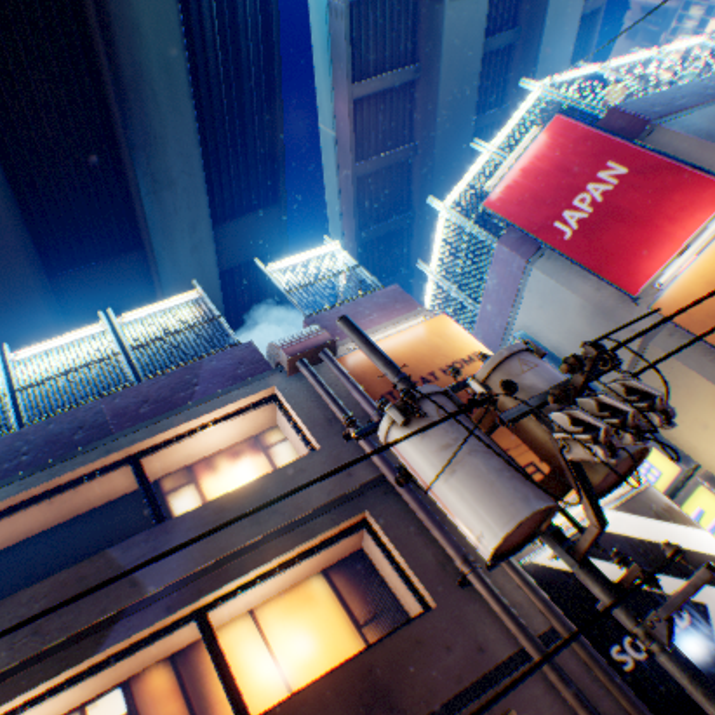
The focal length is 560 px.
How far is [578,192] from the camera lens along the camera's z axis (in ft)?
42.8

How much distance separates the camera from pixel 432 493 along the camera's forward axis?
548 centimetres

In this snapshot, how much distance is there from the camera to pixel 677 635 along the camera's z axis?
7512 mm

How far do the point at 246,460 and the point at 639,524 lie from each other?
635 centimetres

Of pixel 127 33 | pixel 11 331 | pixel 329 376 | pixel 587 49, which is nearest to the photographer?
pixel 329 376

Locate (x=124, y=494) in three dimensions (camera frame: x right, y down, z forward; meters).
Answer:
(-4.25, 2.49, 9.62)

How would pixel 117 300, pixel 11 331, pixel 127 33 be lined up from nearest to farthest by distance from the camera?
1. pixel 127 33
2. pixel 11 331
3. pixel 117 300

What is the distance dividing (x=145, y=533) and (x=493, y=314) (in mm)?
10450

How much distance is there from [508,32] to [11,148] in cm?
2105

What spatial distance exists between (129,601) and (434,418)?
16.6ft

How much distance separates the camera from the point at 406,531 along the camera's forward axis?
8412 millimetres

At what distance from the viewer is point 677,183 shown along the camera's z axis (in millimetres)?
11987

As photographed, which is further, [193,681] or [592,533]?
[193,681]

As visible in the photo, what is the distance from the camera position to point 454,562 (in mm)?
7861

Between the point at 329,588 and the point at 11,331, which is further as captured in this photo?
the point at 11,331

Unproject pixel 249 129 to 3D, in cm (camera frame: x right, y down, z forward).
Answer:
(-458, -945, 2263)

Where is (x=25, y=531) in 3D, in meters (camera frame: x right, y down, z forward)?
(-5.70, 2.99, 8.87)

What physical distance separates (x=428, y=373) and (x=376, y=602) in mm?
4062

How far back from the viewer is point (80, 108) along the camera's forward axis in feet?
59.3

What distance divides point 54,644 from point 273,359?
236 inches

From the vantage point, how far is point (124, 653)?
7.02m

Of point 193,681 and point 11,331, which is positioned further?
point 11,331

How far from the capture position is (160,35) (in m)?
16.9
